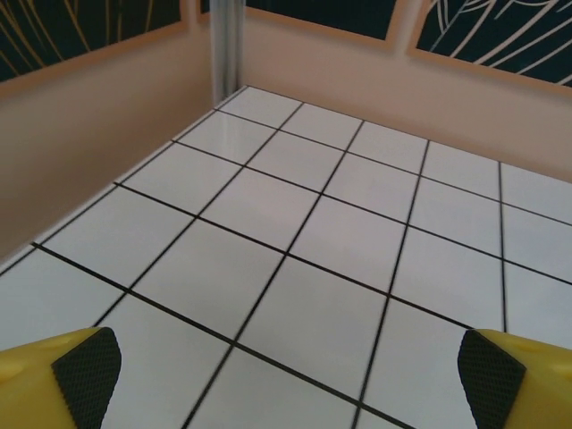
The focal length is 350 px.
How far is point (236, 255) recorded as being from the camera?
0.329m

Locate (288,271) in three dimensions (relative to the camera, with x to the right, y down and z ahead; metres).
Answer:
(0.004, 0.050, 0.322)

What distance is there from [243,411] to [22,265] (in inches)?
8.76

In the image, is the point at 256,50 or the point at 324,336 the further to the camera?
the point at 256,50

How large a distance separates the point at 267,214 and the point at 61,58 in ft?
0.809

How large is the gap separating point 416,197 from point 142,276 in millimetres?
311

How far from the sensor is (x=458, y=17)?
16.63 inches

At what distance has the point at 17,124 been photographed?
1.017 ft

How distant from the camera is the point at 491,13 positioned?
0.408 m

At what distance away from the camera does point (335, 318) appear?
0.291m

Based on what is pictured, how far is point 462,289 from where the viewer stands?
0.327 meters

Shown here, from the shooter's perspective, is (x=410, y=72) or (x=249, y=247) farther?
(x=410, y=72)

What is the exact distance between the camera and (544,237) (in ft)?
1.275

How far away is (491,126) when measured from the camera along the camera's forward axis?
482mm

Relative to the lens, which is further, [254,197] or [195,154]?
[195,154]

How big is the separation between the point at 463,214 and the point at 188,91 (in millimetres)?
401

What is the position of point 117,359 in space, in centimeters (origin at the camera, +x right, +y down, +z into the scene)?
(-4.5, 3.9, 9.5)
